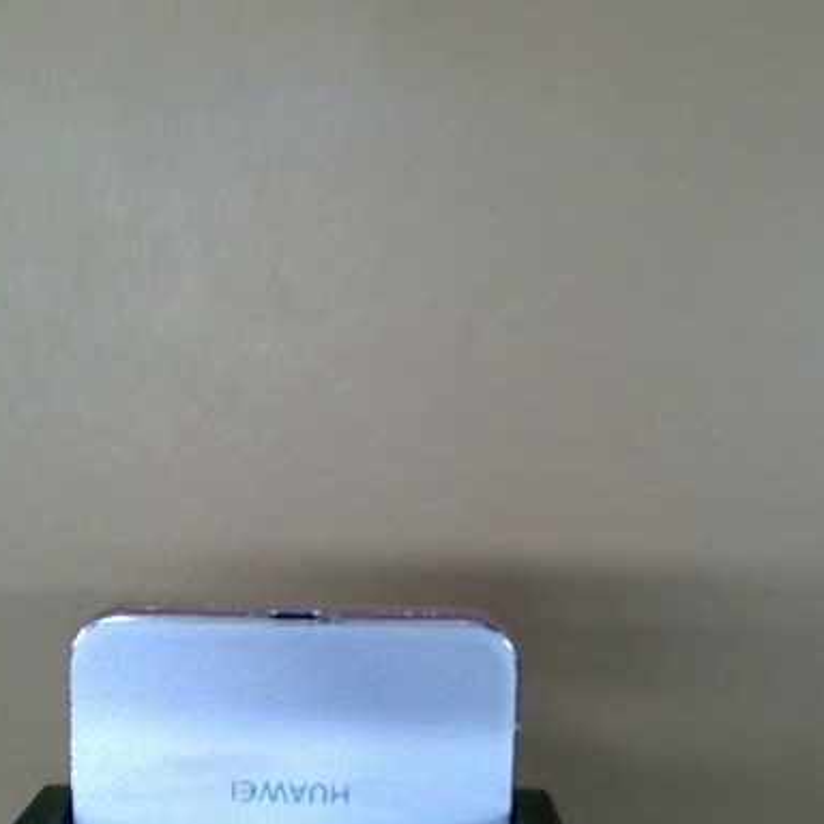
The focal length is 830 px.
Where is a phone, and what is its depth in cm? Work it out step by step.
Location: (292, 777)
Endpoints: (74, 819), (509, 819)
Span in the image = 509 - 74 = 435 px
Physical span ~ 7.2 cm
Depth = focal length * physical span / span in the image = 830 * 7.2 / 435 = 13.7 cm
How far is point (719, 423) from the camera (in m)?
0.22
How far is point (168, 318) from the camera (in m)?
0.21
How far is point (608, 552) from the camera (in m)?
0.22
